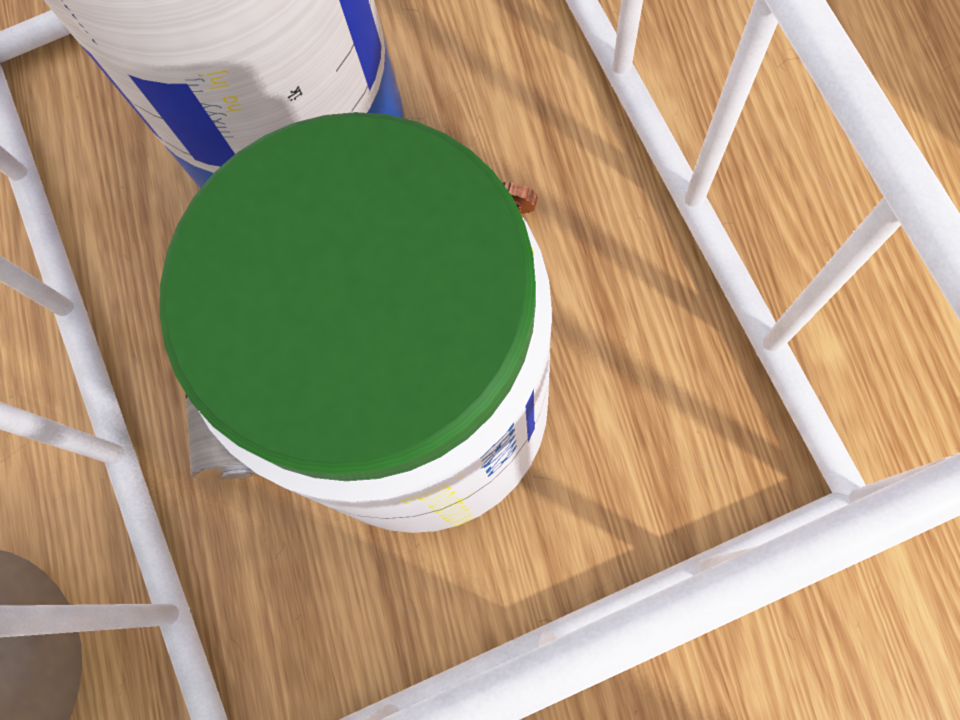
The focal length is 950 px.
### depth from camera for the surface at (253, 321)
18.0 centimetres

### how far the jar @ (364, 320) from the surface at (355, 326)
0.2 centimetres

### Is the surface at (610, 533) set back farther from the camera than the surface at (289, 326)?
yes

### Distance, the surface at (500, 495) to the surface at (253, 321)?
11.2 centimetres

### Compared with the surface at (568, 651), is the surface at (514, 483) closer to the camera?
no

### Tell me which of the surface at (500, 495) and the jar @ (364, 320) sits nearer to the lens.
the jar @ (364, 320)

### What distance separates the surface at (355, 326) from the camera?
17.9 centimetres

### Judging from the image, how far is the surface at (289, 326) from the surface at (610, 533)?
14.1 centimetres

